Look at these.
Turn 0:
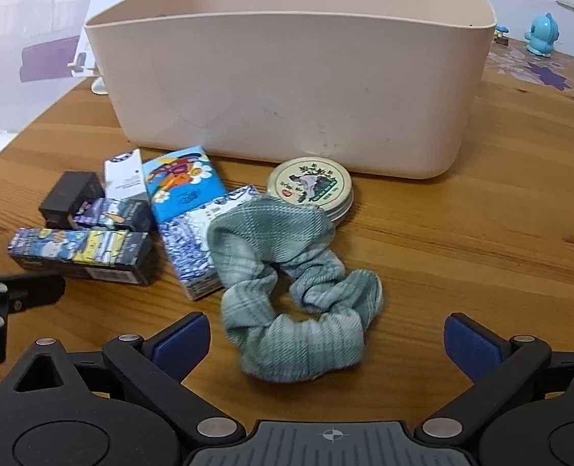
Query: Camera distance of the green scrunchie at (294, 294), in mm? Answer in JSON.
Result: {"answer_mm": 185}
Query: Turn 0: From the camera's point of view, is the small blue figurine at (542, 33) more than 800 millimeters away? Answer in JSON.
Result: {"answer": false}
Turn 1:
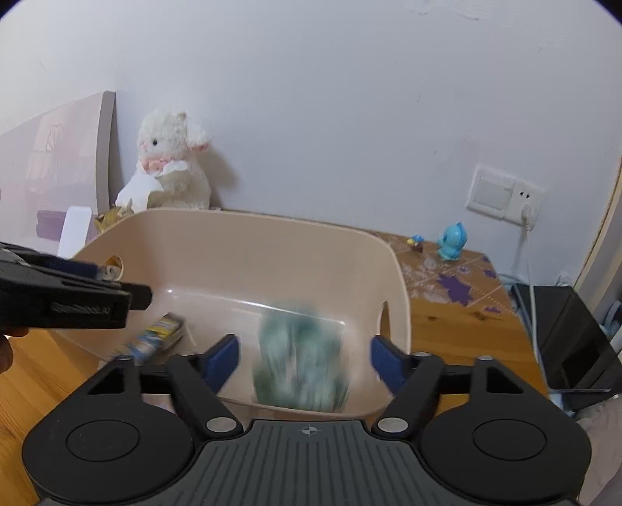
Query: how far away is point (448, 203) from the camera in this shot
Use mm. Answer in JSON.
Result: {"answer_mm": 499}
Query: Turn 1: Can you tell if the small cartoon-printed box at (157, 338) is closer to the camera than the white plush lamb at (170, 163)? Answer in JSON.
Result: {"answer": true}
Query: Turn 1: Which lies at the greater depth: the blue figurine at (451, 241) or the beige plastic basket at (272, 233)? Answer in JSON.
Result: {"answer": "blue figurine"}
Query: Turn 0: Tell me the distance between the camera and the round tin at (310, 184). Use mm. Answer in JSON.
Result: {"answer_mm": 229}
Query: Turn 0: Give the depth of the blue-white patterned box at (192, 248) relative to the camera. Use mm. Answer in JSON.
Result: {"answer_mm": 201}
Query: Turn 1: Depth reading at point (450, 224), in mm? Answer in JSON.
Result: {"answer_mm": 522}
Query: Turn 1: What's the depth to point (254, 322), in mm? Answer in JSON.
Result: {"answer_mm": 328}
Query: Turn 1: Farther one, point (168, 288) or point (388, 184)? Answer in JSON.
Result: {"answer": "point (388, 184)"}
